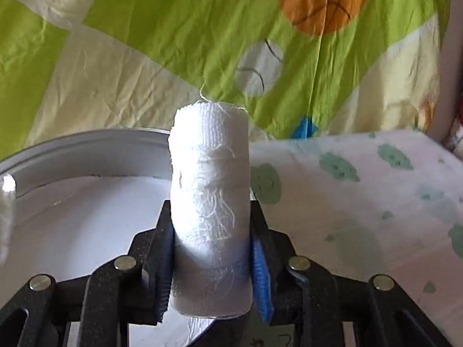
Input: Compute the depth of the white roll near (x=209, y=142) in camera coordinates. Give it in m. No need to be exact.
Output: 0.10
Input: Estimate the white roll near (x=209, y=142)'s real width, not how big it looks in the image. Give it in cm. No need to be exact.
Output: 3
